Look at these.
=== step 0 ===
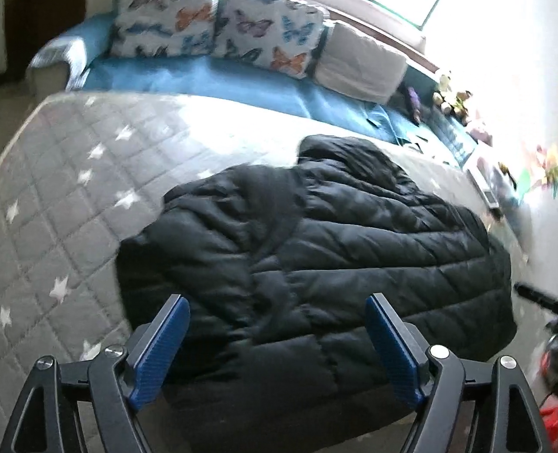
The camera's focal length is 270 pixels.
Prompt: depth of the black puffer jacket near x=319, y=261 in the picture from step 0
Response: Approx. 22 cm.

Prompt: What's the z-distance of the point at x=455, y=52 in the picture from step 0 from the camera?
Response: Approx. 189 cm.

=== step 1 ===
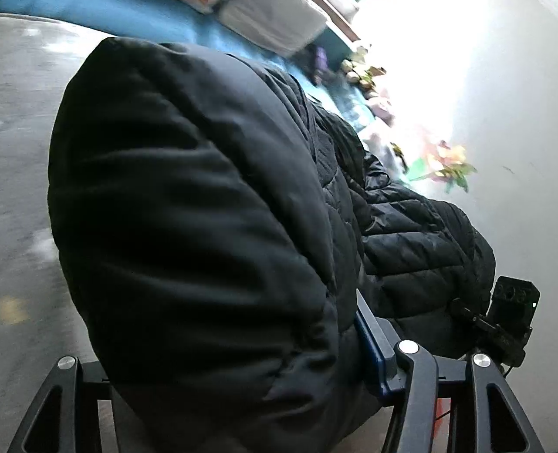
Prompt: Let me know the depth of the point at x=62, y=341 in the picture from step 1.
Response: Approx. 13 cm.

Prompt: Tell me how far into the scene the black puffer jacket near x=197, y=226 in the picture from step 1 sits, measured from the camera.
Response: Approx. 6 cm.

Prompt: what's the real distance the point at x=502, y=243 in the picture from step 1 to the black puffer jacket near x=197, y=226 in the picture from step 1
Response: Approx. 196 cm.

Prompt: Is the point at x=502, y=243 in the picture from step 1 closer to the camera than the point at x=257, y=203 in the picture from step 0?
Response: No.

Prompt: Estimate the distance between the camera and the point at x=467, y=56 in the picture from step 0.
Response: Approx. 176 cm.

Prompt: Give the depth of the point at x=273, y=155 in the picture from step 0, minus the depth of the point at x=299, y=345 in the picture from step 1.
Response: 37 cm.

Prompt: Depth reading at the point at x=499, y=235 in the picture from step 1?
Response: Approx. 134 cm.

